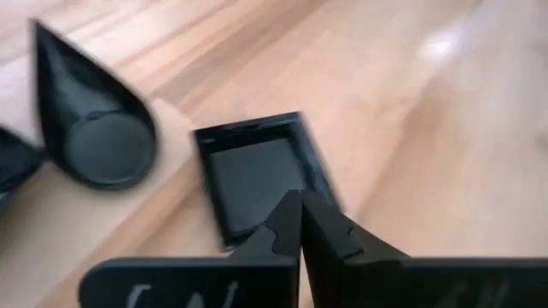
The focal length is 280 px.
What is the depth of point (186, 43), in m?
0.19
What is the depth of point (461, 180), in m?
0.18
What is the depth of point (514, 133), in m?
0.22
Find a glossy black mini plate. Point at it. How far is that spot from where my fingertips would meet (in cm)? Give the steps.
Where the fingertips would meet: pixel (302, 205), depth: about 11.0 cm
Glossy black mini plate: pixel (259, 158), depth: about 15.3 cm
Ahead = object depth - fingertip depth = 15.3 - 11.0 = 4.3 cm
Right of the fingertips: about -1.9 cm
Down from the fingertips: about -1.8 cm
Straight-line distance = sqrt(ahead^2 + right^2 + down^2) = sqrt(4.3^2 + (-1.9)^2 + (-1.8)^2) = 5.0 cm
